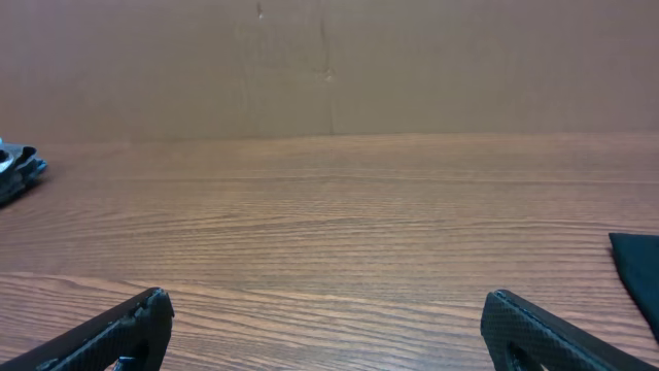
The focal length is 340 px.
> For the spot at (x=418, y=159) and the spot at (x=245, y=78), which is farther from the camera?
the spot at (x=245, y=78)
> From the spot at (x=179, y=217), how far is the spot at (x=96, y=49), in mm?
405 millimeters
> Is the spot at (x=179, y=217) located more distant from the camera compared to the spot at (x=442, y=127)? Reply YES or NO.
NO
> What is the distance between the camera and the spot at (x=100, y=190), in mm?
532 millimeters
> is the spot at (x=266, y=179) closer than 1000 millimeters to the camera
Reply YES or NO.
YES
> Give me the range from the camera to the spot at (x=96, y=49). (in mm)
608 millimeters
> distance the spot at (x=442, y=127) and the spot at (x=245, y=78)
(in mm)
358 millimeters
